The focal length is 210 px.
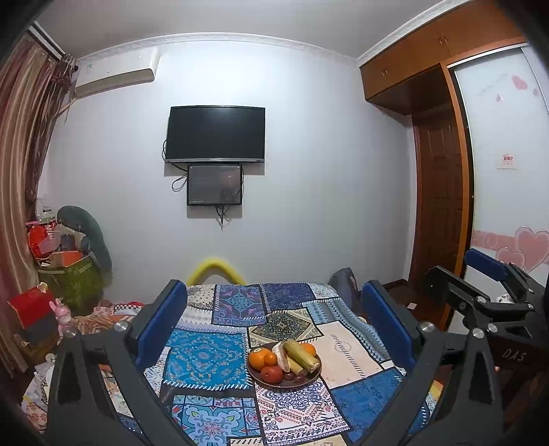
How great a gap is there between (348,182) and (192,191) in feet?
4.233

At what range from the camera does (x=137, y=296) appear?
1377 mm

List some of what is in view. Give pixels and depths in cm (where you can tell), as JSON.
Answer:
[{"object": "yellow-green banana", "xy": [302, 355], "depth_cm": 42.9}, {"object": "patchwork-covered table", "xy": [205, 357], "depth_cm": 46.5}, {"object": "dark round plate", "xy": [310, 380], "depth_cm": 38.5}, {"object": "curtain", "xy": [24, 144]}, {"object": "red fruit", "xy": [271, 374], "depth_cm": 38.5}, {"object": "small screen", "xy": [214, 185], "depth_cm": 141.0}]

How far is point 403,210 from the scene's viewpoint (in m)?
2.005

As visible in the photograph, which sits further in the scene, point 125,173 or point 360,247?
point 360,247

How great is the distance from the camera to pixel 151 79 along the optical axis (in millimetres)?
1222

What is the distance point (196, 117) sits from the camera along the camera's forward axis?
132.1 cm

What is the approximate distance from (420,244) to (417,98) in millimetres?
1529

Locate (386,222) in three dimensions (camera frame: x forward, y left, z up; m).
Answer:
(1.944, -1.140, -0.015)

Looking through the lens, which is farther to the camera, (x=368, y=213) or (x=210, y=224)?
(x=368, y=213)

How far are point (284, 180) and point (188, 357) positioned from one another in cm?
139.0

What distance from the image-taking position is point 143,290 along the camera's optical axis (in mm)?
1388

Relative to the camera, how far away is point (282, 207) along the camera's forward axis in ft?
5.360

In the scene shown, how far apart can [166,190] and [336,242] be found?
1449 millimetres

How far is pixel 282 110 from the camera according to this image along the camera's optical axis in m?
1.550

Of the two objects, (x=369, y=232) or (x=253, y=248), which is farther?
(x=369, y=232)

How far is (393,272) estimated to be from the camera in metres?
2.075

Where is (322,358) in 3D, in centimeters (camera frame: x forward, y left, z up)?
(48.9, -13.2, -38.3)
